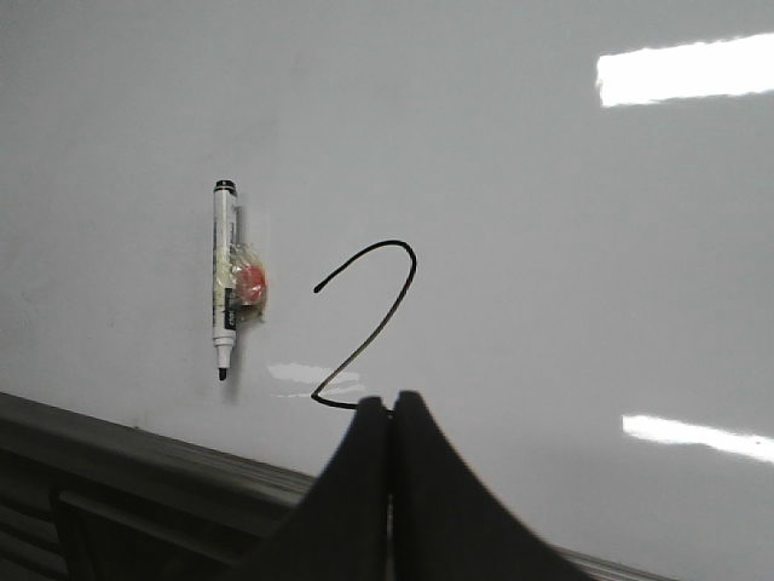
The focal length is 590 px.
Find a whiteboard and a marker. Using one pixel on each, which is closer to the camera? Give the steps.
Whiteboard: at (593, 241), depth ≈ 32.2 cm
Marker: at (224, 309), depth ≈ 38.3 cm
Depths: 32.2 < 38.3
Answer: whiteboard
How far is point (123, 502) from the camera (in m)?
0.492
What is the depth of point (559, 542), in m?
0.292
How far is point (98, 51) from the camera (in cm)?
55.6
